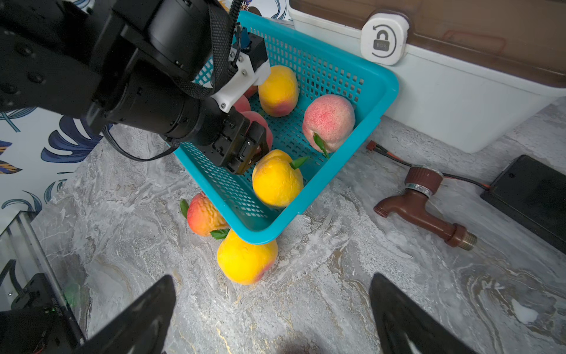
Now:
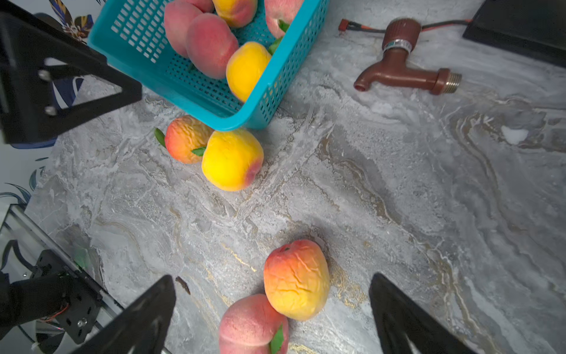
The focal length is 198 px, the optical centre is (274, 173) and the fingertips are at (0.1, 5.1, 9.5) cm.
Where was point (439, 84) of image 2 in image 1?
[455, 239]
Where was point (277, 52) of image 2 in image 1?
[310, 184]
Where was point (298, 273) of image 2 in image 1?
out of view
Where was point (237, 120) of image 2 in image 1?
[261, 238]
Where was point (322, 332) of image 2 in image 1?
out of view
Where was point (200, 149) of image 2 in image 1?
[219, 232]
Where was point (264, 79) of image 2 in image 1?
[295, 207]
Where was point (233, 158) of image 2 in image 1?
[250, 260]
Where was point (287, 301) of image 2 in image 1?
out of view
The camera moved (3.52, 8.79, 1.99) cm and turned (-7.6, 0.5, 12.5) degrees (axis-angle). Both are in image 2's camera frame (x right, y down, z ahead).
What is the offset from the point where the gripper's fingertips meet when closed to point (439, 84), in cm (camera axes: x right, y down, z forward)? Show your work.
Match in image 1: (455, 239)
Lens distortion: small, but non-square pixels can throw off triangulation
Depth by eye ≈ 22.2 cm
Right of the camera ≈ 18.6 cm
Down from the camera ≈ -9.3 cm
From the fingertips = (right, down, depth) - fingertips = (18.6, -9.3, 22.2) - (0.1, 5.1, 9.5) = (18.5, -14.4, 12.7) cm
Between the fingers? no
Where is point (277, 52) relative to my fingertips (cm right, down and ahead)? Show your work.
Match in image 1: (310, 184)
Lens distortion: small, but non-square pixels can throw off triangulation
Depth by eye ≈ 19.9 cm
Right of the camera ≈ 0.3 cm
Down from the camera ≈ -11.3 cm
From the fingertips = (right, down, depth) - fingertips = (0.3, -11.3, 19.9) - (0.1, 5.1, 9.5) = (0.2, -16.4, 10.4) cm
Between the fingers? no
